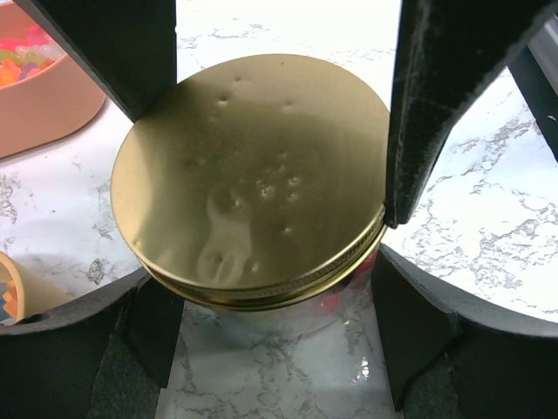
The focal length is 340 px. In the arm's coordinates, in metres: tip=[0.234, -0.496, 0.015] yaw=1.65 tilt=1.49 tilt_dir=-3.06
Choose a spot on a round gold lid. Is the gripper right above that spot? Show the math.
Round gold lid: pixel (248, 176)
Where the gripper would land: (280, 253)
Offset right in the picture: about 0.000 m
Offset up in the picture: about -0.011 m, ignoring height (the point only appears above the landing spot because of the viewpoint)
Picture right, in the arm's axes = (cos(yaw), sin(yaw)) = (cos(1.65), sin(1.65)) = (-0.079, 0.997)
Picture up, in the arm's axes = (-sin(yaw), cos(yaw)) = (-0.997, -0.079)
Move = offset right * picture right + offset up * picture up = 0.000 * (-0.079, 0.997) + (-0.011) * (-0.997, -0.079) = (0.011, 0.001) m
Target = tip + move = (0.234, -0.496) + (0.011, 0.001) = (0.245, -0.495) m
Length of the move = sqrt(0.011^2 + 0.001^2) = 0.011 m
Lined up (within 0.02 m)? 0.011 < 0.02, so yes
